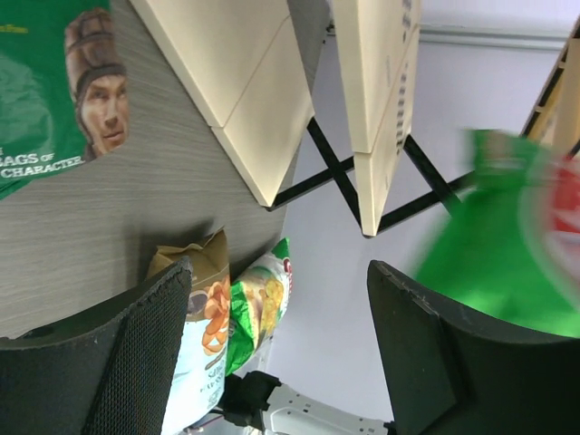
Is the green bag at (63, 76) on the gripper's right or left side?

left

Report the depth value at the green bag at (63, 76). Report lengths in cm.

around 21.9 centimeters

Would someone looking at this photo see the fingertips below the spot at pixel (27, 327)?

no

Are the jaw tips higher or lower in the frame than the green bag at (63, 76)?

lower

